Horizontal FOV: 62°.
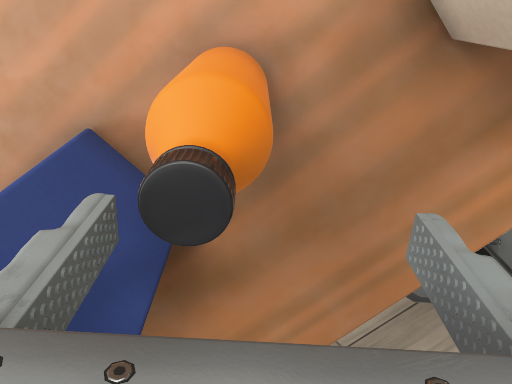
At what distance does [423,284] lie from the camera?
148mm

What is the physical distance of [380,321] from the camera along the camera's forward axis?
1.431 meters

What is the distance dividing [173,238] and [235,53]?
187 millimetres

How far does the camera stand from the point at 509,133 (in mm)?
366

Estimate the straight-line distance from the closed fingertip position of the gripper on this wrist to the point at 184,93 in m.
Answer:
0.079

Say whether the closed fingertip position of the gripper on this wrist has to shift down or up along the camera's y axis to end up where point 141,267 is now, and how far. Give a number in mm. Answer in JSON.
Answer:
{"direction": "down", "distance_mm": 37}

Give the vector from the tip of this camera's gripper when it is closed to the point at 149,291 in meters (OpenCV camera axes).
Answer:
(-0.071, 0.050, 0.111)

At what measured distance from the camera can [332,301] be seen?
43.8 centimetres

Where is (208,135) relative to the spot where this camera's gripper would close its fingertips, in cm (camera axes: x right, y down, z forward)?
(-2.3, -3.7, 1.5)

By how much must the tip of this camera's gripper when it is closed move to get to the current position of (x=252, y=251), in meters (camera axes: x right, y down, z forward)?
(-0.007, 0.044, 0.251)

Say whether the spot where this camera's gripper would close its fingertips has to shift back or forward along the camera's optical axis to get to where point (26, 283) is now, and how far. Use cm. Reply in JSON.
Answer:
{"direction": "back", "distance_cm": 5.8}

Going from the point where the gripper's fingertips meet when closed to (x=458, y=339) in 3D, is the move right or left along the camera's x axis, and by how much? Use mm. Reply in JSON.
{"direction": "right", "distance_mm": 55}

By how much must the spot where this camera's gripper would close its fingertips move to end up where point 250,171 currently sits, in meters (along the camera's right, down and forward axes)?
(-0.006, -0.023, 0.042)

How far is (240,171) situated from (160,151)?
0.117 ft

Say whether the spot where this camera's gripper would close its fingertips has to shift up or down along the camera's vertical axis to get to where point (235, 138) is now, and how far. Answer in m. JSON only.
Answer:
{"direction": "up", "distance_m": 0.037}

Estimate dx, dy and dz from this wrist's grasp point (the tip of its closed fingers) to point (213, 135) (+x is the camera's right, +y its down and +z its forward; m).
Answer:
(-0.021, -0.037, 0.016)

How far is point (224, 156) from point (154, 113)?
0.179ft

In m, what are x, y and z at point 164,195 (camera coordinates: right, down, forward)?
(-0.032, 0.001, 0.149)

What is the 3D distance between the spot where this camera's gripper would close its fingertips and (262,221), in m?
0.238

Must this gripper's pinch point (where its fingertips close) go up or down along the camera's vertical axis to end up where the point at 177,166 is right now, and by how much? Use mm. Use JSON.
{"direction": "up", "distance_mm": 22}
